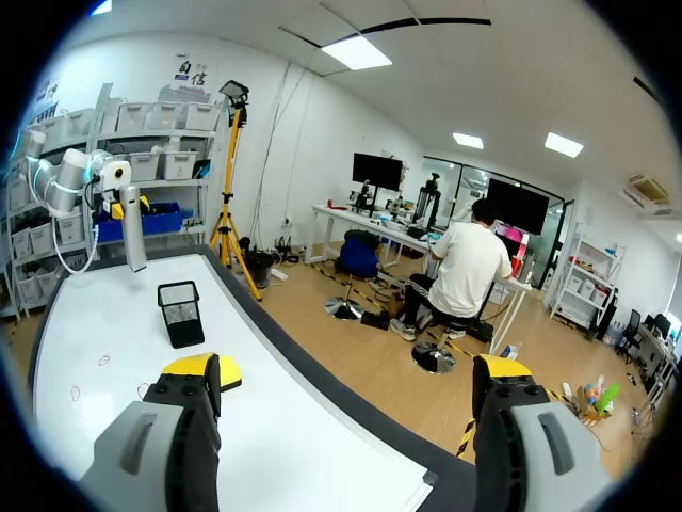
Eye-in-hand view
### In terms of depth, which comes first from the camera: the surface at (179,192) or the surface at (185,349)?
The surface at (185,349)

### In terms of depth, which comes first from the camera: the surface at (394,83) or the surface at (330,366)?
The surface at (330,366)

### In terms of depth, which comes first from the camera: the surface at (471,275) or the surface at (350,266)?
The surface at (471,275)

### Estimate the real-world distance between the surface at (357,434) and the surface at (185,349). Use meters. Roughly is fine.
0.3 m

